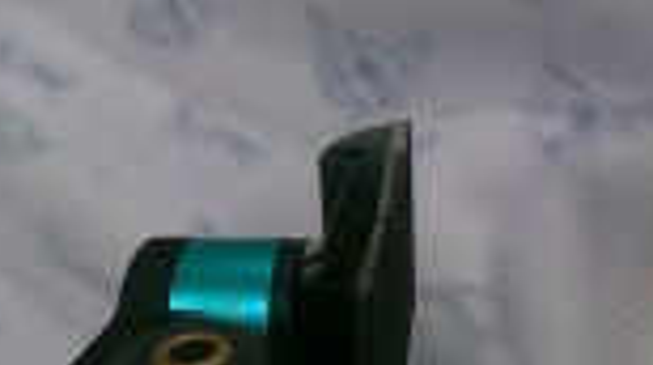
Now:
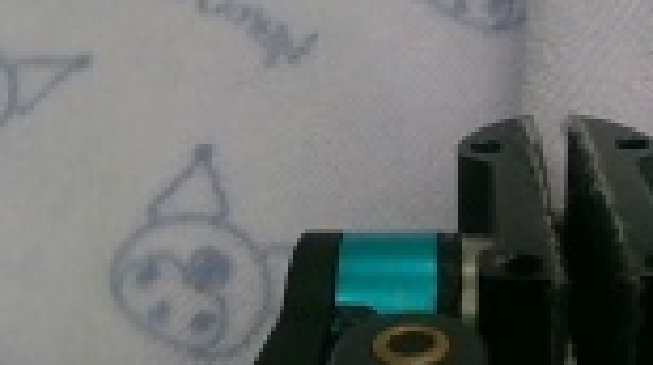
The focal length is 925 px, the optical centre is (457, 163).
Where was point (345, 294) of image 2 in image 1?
on the gripper
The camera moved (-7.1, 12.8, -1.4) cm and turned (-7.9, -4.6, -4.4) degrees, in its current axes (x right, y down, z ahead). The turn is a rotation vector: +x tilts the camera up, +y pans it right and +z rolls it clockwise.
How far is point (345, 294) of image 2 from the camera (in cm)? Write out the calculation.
In image 1: it moves with the camera, so can't triangulate
Depth by eye ≈ 7.9 cm
